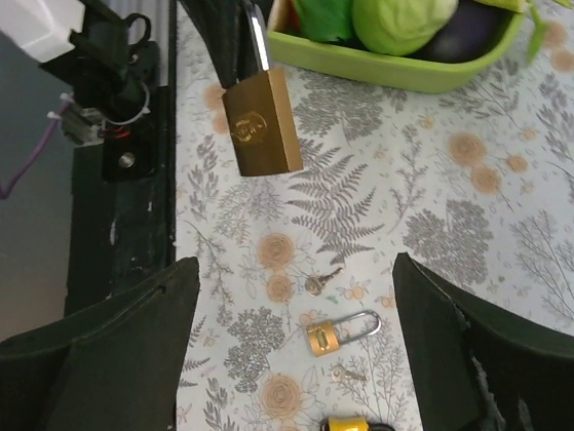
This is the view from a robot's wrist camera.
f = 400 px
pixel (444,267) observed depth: 0.41 meters
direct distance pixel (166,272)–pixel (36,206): 0.47 meters
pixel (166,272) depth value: 0.12 meters
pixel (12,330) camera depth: 0.47 meters
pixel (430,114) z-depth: 0.46 meters
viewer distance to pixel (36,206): 0.51 meters
